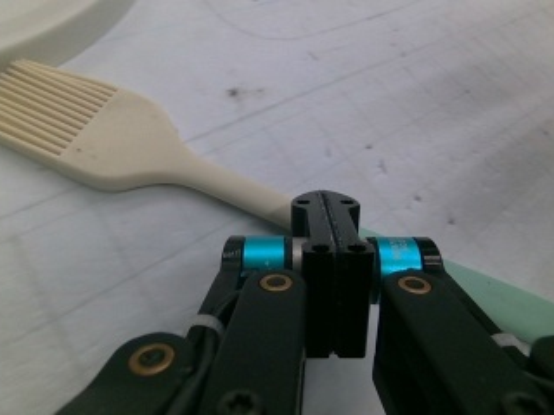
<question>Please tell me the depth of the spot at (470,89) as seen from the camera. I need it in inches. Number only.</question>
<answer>6.6</answer>
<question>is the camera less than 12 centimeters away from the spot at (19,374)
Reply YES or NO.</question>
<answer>YES</answer>
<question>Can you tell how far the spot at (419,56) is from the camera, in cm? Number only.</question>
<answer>17.1</answer>
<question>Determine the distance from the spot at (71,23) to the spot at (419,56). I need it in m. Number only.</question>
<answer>0.141</answer>
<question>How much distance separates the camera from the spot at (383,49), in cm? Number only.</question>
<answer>16.7</answer>
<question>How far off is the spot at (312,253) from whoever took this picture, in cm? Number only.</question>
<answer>6.7</answer>
